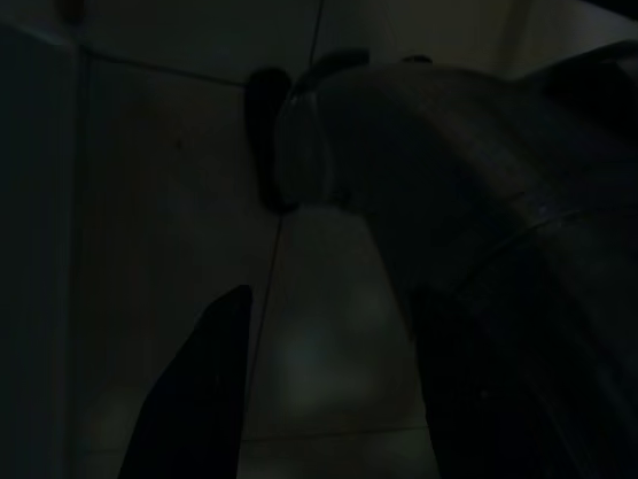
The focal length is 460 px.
The surface at <467, 44>: more than 30 cm from the lens or not? Format: JSON
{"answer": true}
What distance is the surface at <99, 69> from the camera at? Give it in centimeters. Format: JSON
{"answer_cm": 49.3}
How far into the scene is the surface at <490, 136>, counting from the camera? Give it in centimeters. Format: JSON
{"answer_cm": 14.6}
Estimate how far the surface at <99, 69> lies from the surface at <241, 52> in the physical scene. Give it in centimeters. Format: JSON
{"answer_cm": 16.0}
distance camera the surface at <191, 93>
Give it in centimeters. Format: JSON
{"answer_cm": 53.7}
